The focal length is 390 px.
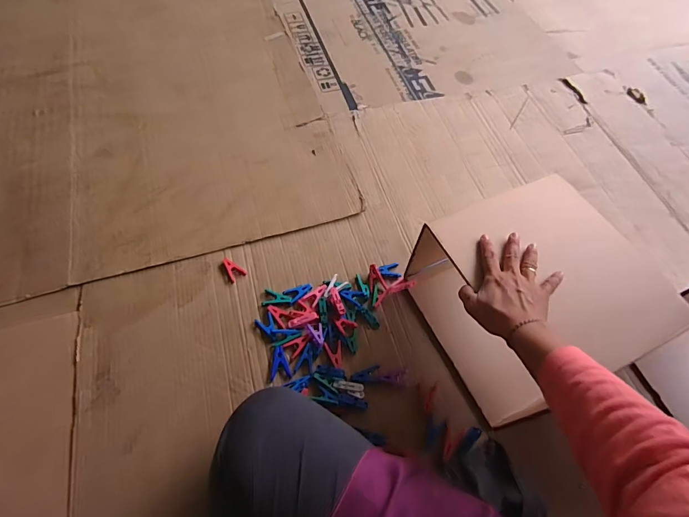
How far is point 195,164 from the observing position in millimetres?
878

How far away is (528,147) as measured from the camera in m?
0.939

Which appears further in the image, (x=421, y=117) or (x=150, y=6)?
(x=150, y=6)

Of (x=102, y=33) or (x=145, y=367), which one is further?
(x=102, y=33)

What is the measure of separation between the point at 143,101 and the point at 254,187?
41.2 cm

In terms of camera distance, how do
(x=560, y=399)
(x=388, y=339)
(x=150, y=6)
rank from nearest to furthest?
(x=560, y=399), (x=388, y=339), (x=150, y=6)

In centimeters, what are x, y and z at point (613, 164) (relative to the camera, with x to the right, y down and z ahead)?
(63.7, -22.2, 91.1)

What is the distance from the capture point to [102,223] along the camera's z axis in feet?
2.527

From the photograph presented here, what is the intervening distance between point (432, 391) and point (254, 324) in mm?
327

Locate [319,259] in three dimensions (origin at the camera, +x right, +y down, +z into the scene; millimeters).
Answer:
(-48, 3, 767)

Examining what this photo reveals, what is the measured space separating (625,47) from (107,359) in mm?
1509

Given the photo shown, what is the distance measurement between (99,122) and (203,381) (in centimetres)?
69.5

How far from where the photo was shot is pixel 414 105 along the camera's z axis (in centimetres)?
99.3

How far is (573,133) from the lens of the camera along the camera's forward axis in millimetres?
956

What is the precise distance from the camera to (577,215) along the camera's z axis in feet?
1.939

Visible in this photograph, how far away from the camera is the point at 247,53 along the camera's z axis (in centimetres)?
106.3

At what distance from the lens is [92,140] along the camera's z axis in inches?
35.49

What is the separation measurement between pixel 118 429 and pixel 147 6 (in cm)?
118.4

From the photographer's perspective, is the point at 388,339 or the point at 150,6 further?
the point at 150,6

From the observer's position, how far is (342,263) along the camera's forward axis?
765 millimetres

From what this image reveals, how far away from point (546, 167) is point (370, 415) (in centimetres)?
69.7

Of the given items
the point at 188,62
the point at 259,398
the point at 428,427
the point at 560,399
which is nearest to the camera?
the point at 560,399

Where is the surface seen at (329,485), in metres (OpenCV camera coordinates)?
(-0.016, 0.255, 0.438)
